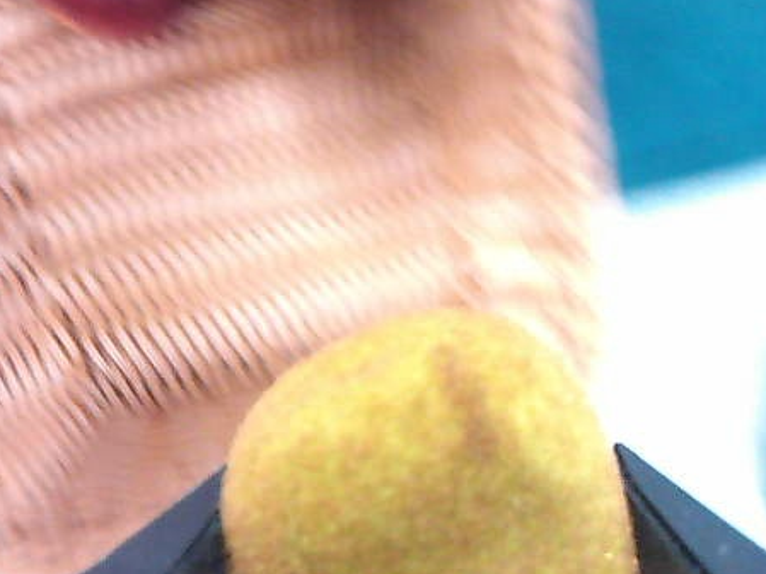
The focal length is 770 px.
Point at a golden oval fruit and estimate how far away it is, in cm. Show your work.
Position in the image: (427, 504)
Opposite edges: (222, 500), (626, 500)
Size in the image = 626 - 222 = 404 px
Actual size ≈ 4.9 cm
Depth = focal length * actual size / size in the image = 770 * 4.9 / 404 = 9.3 cm
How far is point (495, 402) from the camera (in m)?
0.091
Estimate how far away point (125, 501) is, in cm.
22.5
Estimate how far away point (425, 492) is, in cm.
8.7
